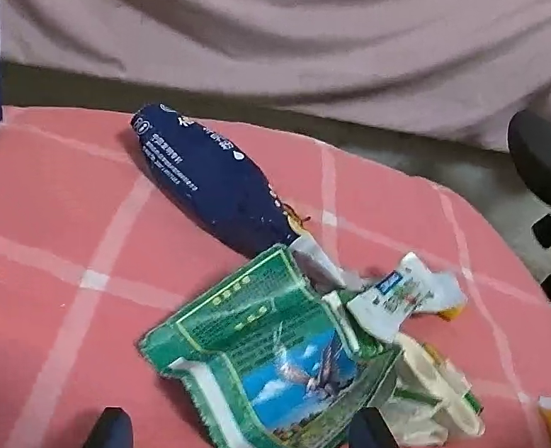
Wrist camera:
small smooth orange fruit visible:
0
farther from camera (the spot at pixel column 49, row 208 vs the crumpled green carton at column 277, row 367):
the spot at pixel column 49, row 208
the spot at pixel column 243, row 169 distance to camera:
22.1 cm
